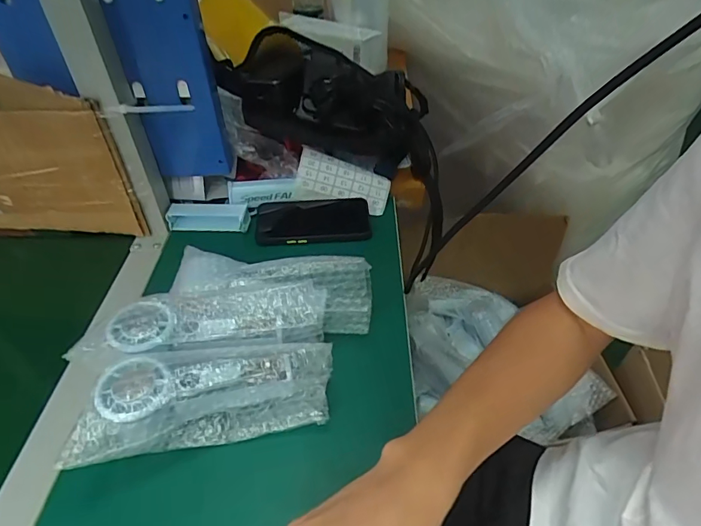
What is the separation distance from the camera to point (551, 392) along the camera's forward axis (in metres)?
0.37

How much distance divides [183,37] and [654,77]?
2.121ft

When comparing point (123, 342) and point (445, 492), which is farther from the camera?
point (123, 342)

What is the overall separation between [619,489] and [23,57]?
704 millimetres

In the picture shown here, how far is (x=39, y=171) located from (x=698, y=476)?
0.66 metres

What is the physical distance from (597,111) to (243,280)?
57.1 cm

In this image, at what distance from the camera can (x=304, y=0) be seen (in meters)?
0.85

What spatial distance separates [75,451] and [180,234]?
31.3cm

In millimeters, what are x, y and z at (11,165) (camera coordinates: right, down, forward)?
(-382, -110, 514)

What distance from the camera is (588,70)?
674 mm

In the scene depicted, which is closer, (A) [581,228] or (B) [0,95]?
(B) [0,95]

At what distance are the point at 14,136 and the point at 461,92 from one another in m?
0.86

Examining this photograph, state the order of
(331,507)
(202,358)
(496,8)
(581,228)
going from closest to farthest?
(331,507) < (202,358) < (496,8) < (581,228)

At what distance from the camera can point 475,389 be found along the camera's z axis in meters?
0.34

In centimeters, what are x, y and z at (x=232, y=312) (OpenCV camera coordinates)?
(-10.6, 4.5, 40.7)

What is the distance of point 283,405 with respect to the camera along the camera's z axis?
404mm

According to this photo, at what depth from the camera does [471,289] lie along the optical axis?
1019 mm

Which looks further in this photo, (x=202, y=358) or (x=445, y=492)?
(x=202, y=358)

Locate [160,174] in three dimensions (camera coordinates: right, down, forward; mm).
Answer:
(-240, -111, 575)

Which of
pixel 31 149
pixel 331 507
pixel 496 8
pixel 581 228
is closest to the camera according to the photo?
pixel 331 507

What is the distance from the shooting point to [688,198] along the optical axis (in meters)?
0.28

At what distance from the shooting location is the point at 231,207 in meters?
0.59

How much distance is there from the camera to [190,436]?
1.266 feet
